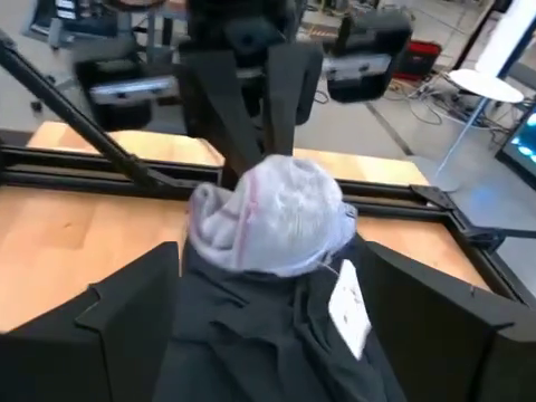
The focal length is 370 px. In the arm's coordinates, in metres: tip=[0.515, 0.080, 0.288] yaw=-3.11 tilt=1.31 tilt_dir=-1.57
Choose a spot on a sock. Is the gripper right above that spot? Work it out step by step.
Sock: at (268, 218)
Spot straight below the gripper: below the image
Offset right in the image ~ 0.005 m
Offset up in the image ~ 0.033 m
Image right, in the arm's axes = (cos(yaw), sin(yaw)) = (cos(-3.11), sin(-3.11)) = (-1.000, -0.032)
Image up, in the arm's axes = (-sin(yaw), cos(yaw)) = (0.032, -1.000)
Move = offset right * image right + offset up * image up = 0.005 * (-1.000, -0.032) + 0.033 * (0.032, -1.000) = (-0.004, -0.033) m
Target = tip + move = (0.515, 0.080) + (-0.004, -0.033) = (0.511, 0.047) m
Distance to move = sqrt((-0.004)**2 + (-0.033)**2) = 0.033 m
Lined up (within 0.02 m)? 0.033 >= 0.02, so no
